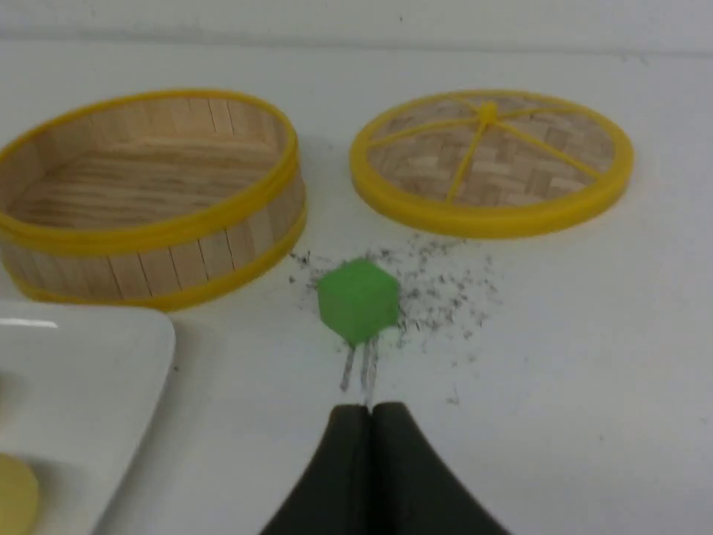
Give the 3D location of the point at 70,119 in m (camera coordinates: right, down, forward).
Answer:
(-0.228, -0.119, 0.539)

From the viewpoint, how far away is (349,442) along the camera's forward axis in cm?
9.8

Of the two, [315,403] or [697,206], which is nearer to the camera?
[315,403]

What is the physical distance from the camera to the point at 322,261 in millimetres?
477

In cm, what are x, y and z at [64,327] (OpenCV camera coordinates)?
(-17.8, 3.7, 40.9)

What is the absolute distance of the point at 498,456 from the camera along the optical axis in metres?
0.335

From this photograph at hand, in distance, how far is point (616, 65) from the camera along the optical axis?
2.396 ft

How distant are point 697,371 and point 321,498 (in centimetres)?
34.9

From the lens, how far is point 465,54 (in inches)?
30.85

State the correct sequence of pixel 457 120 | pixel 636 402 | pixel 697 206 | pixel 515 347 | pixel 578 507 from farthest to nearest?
pixel 457 120, pixel 697 206, pixel 515 347, pixel 636 402, pixel 578 507

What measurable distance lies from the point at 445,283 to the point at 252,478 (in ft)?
0.611

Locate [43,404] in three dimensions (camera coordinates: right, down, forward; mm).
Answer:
(-171, 75, 365)

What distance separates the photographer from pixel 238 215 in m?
0.426

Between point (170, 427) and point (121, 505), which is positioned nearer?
point (121, 505)

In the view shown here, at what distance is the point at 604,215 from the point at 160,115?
368mm

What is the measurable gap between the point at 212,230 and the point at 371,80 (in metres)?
0.390

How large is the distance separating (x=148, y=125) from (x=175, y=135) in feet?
0.077

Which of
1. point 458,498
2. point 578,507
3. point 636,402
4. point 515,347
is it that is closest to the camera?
point 458,498

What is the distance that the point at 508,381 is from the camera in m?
0.375

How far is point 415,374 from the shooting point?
38.3 cm

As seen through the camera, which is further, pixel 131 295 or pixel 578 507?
pixel 131 295

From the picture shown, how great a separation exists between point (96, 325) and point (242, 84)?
429 millimetres

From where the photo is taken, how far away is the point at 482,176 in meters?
0.507
